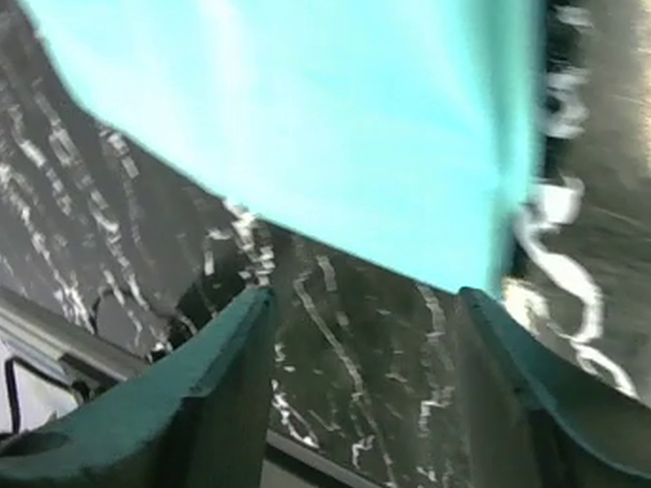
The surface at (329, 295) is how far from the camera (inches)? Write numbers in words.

Fourteen inches.

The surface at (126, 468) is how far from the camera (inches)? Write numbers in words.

Three inches.

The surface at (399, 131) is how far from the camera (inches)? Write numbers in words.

Eight inches.

